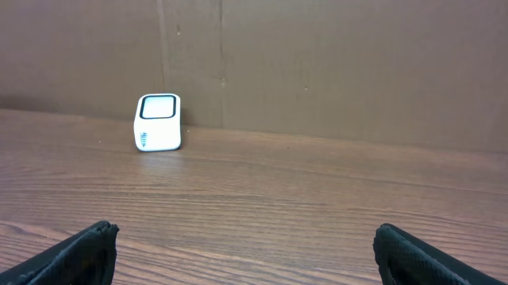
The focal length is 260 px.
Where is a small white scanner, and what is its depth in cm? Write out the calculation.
Pixel: (157, 137)
Opposite edges: (134, 122), (179, 122)
Apparent size = 179 − 134 = 45 px
Actual size ≈ 8.8 cm
Distance from the camera = focal length × actual size ÷ apparent size = 260 × 8.8 ÷ 45 = 50.8 cm
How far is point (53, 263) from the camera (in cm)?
6.5
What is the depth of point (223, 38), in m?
0.564
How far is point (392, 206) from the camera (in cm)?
39.6
